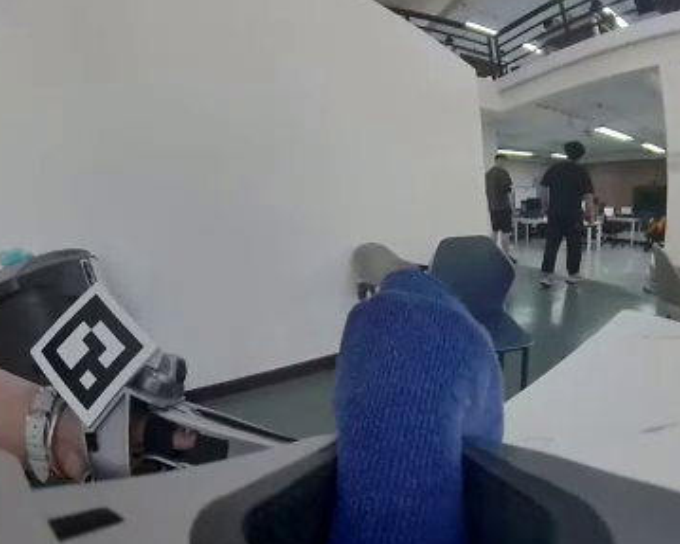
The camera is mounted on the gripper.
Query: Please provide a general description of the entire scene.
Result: The photo shows an indoor space with a large plain white wall, chairs and a pale tabletop, while a blue fabric item is held in the gripper in the foreground. A hand wearing a wristwatch and a device bearing a black-and-white marker appear at the left. In the background, two people stand near an open area with desks and ceiling lights, below an upper level with a dark railing.
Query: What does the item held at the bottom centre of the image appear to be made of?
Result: Knitted or woven fabric
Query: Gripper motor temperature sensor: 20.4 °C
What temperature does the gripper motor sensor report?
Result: The gripper motor sensor reports a temperature of 20.4 °C.
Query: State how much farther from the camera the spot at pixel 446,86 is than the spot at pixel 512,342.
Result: About 0.72 meters
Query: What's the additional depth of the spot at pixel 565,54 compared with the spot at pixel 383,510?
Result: About 2.12 meters
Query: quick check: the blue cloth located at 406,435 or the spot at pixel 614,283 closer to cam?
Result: The blue cloth located at 406,435
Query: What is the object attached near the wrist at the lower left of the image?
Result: A black-and-white square fiducial marker
